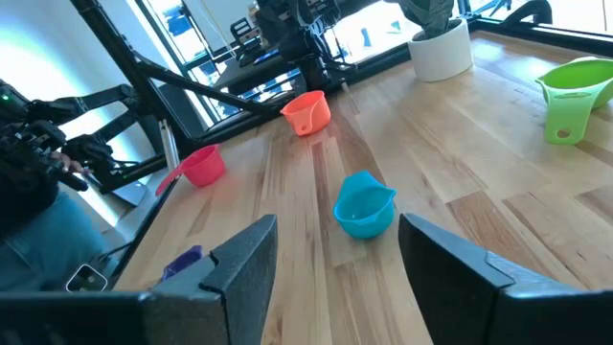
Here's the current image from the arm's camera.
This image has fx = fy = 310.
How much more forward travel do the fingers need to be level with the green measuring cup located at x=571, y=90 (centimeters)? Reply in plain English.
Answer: 22.3cm more.
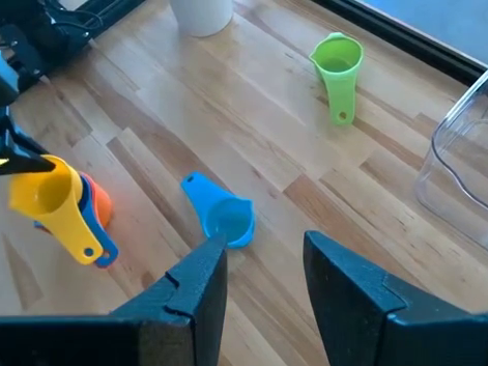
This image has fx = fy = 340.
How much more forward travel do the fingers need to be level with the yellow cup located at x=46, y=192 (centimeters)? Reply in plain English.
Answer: 27.1cm more.
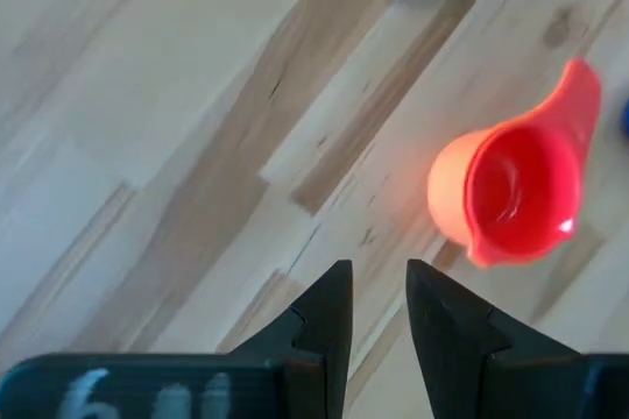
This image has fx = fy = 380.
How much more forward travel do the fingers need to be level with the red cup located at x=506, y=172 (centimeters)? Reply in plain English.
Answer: 15.8cm more.
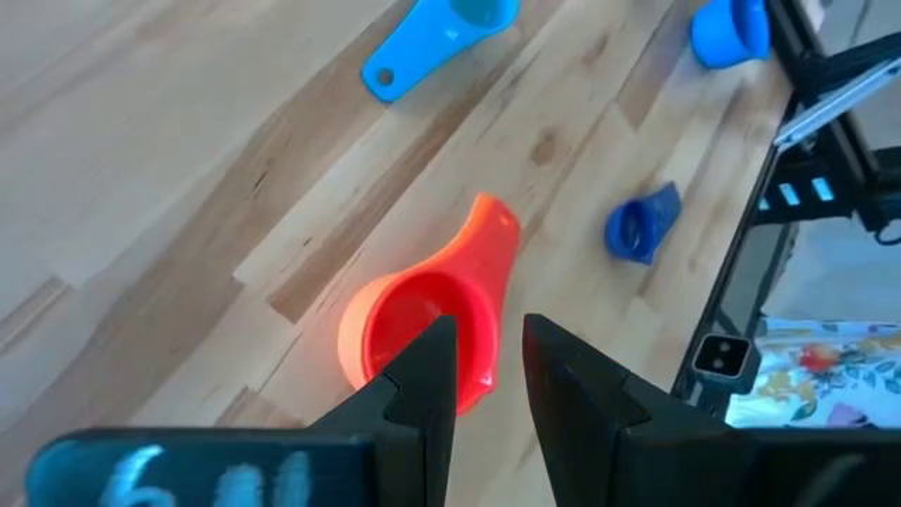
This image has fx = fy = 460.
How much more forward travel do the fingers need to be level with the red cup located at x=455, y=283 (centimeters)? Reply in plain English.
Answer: 13.4cm more.
